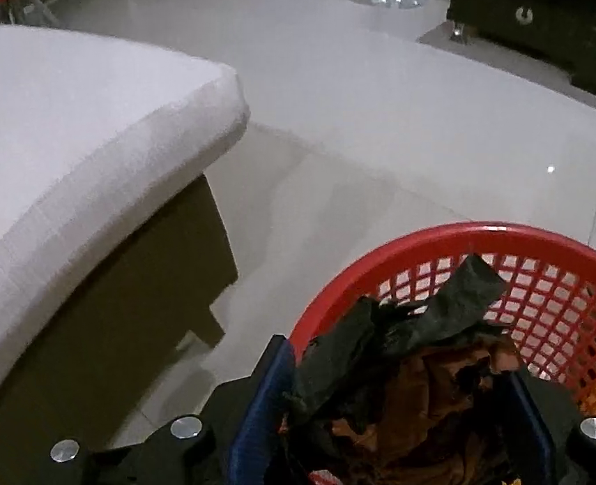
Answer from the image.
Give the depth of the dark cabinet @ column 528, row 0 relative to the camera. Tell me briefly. Close to 38 inches.
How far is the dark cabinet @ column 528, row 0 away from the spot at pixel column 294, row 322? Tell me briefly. Just about 43 inches.
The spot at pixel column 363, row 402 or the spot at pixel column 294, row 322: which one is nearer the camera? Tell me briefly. That would be the spot at pixel column 363, row 402.
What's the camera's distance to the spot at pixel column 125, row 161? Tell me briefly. The depth is 12 inches.
